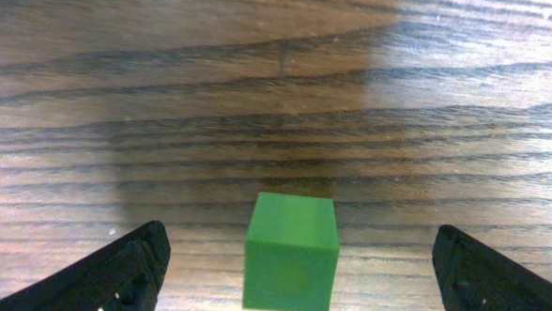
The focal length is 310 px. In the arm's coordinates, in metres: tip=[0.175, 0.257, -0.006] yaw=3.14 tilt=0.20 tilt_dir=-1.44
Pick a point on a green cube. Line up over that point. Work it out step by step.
Green cube: pixel (292, 250)
Where the gripper would land: (299, 240)
Gap right in the picture: about -0.001 m
Gap up in the picture: about 0.007 m (measured parallel to the ground, though from here the point appears below the landing spot)
Picture right, in the arm's axes = (cos(yaw), sin(yaw)) = (cos(3.14), sin(3.14)) = (-1.000, 0.002)
Picture up, in the arm's axes = (-sin(yaw), cos(yaw)) = (-0.002, -1.000)
Move = gap right * picture right + gap up * picture up = -0.001 * (-1.000, 0.002) + 0.007 * (-0.002, -1.000) = (0.001, -0.007) m
New position = tip + move = (0.175, 0.257) + (0.001, -0.007) = (0.176, 0.250) m
Distance to move = sqrt(0.001^2 + (-0.007)^2) = 0.007 m
Lined up before the move (within 0.02 m)? 0.007 < 0.02, so yes
